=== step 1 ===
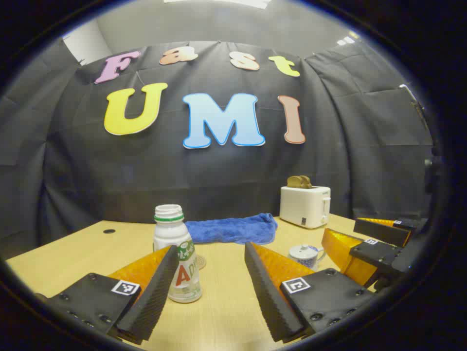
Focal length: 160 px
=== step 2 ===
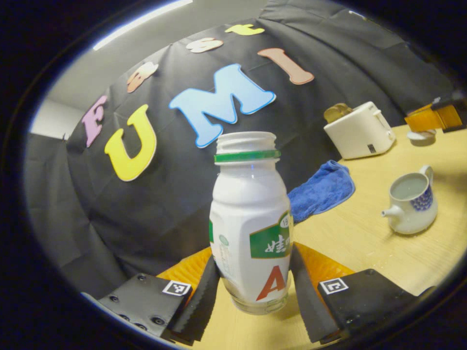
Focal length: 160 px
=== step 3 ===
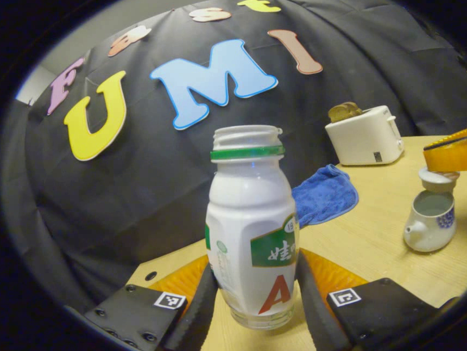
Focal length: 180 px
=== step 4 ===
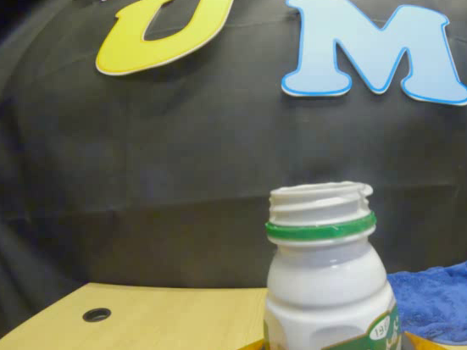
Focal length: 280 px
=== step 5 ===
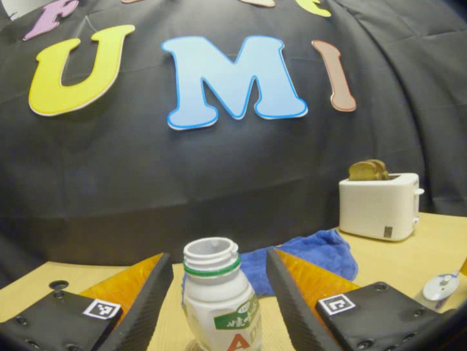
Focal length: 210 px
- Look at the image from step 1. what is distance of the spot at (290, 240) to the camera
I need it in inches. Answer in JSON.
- {"result_in": 17.7}
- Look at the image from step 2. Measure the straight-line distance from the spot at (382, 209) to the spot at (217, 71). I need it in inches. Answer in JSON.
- {"result_in": 32.0}
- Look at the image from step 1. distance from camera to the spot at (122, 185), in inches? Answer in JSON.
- {"result_in": 22.5}
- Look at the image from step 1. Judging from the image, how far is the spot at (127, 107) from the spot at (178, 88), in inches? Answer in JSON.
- {"result_in": 11.1}
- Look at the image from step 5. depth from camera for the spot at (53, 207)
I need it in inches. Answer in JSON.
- {"result_in": 14.8}
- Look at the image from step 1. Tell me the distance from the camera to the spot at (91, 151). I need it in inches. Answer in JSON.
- {"result_in": 20.9}
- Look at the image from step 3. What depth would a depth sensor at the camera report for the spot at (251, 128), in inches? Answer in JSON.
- {"result_in": 3.4}
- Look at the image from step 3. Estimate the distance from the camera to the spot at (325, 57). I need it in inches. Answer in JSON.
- {"result_in": 20.0}
